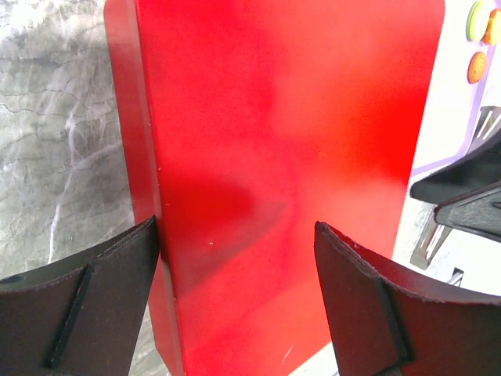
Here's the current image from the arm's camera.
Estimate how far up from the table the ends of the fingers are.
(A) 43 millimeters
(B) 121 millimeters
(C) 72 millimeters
C
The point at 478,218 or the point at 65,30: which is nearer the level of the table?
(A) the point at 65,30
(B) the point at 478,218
A
